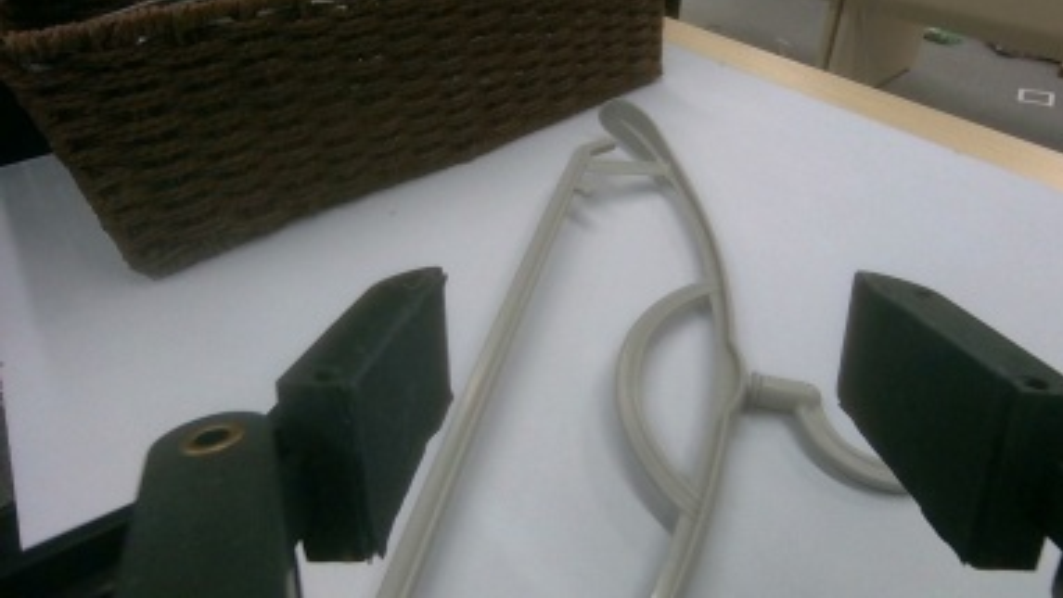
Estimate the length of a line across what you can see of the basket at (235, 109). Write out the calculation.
Real size: about 36.6 cm
Opposite edges: (61, 159), (661, 12)
Apparent size = sqrt((661 - 61)^2 + (159 - 12)^2) = 618 px
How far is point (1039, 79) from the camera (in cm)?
201.1
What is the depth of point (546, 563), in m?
0.199
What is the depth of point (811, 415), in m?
0.232
